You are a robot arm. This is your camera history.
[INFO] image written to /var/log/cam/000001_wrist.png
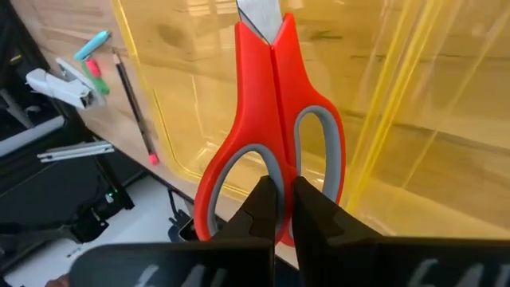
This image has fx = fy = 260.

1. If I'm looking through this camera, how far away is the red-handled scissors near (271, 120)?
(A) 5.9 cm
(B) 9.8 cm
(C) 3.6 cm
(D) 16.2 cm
(B)
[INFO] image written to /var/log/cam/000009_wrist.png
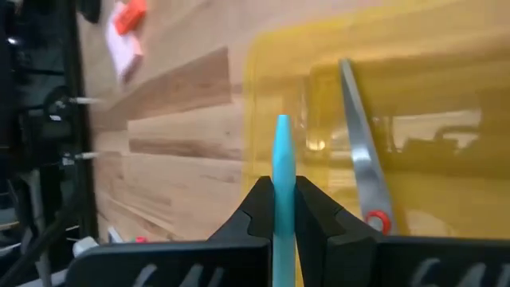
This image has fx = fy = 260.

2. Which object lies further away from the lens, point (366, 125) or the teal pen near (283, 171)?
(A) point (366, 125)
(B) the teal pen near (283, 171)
(A)
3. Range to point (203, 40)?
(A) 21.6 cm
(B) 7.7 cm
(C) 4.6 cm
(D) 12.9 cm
(A)
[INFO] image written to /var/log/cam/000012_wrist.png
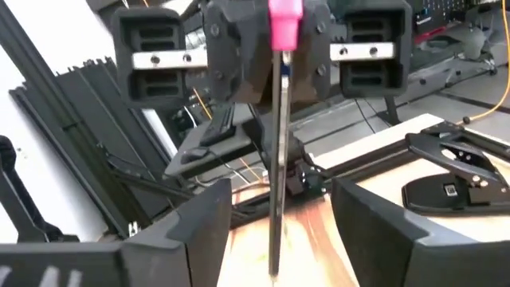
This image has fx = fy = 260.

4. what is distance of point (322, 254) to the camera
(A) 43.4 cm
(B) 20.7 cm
(A)
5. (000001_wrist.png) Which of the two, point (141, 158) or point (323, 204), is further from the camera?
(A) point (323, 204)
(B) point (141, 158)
(B)
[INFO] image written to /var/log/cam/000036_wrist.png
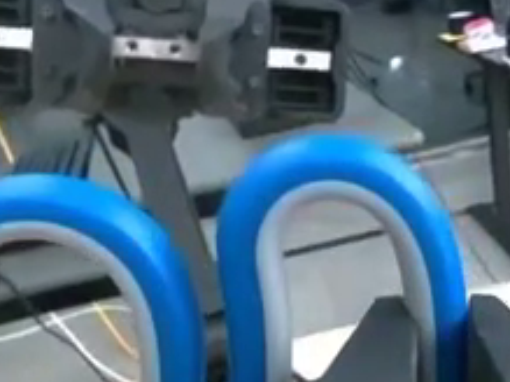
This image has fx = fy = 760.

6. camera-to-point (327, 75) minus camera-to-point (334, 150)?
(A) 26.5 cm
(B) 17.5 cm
(A)
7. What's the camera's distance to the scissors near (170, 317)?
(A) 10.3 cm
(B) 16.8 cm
(A)
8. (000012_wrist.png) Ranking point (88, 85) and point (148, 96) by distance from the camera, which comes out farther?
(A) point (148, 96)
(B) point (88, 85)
(B)
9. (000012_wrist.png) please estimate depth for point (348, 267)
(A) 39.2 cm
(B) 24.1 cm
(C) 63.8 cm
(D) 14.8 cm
(A)
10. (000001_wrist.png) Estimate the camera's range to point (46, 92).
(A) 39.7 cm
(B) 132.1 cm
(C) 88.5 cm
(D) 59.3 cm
(A)
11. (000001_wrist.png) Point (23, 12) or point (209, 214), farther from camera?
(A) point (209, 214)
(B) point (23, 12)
(B)
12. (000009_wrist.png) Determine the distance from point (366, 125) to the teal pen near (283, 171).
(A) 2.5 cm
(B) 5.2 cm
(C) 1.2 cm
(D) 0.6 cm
(B)
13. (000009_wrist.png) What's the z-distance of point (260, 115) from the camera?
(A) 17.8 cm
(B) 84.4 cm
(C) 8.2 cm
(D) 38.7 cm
(A)
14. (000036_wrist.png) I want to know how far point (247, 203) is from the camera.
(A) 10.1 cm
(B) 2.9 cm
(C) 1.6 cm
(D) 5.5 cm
(A)
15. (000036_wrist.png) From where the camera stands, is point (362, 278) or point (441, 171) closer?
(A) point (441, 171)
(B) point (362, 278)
(B)
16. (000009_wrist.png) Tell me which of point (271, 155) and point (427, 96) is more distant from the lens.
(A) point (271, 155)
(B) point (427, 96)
(A)
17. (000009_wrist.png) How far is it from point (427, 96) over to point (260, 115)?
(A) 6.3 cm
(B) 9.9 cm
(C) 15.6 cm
(B)
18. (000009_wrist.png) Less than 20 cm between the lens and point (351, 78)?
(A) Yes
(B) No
(A)
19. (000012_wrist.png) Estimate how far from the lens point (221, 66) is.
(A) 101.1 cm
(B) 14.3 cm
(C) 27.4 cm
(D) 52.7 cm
(B)
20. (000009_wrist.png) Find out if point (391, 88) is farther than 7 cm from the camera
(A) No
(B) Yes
(B)
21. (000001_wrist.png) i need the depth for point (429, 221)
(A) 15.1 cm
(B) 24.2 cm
(A)
